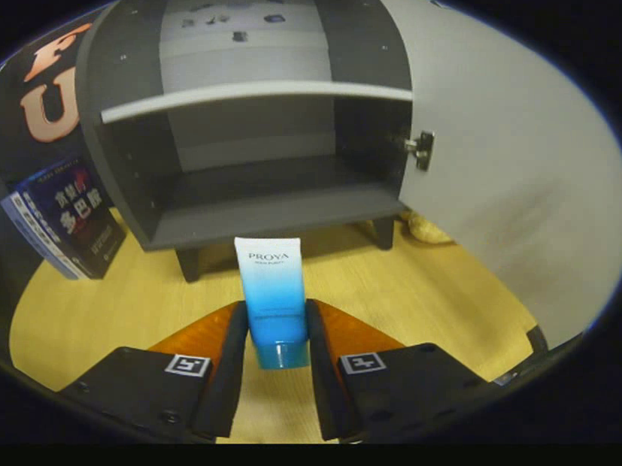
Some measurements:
The real-world width of the upright tube at (272, 298) is close to 3.6 cm.
Measured in 3D, the distance from the upright tube at (272, 298) to the cabinet at (255, 192) is 38.2 cm.
The depth of the upright tube at (272, 298) is 14.2 cm.
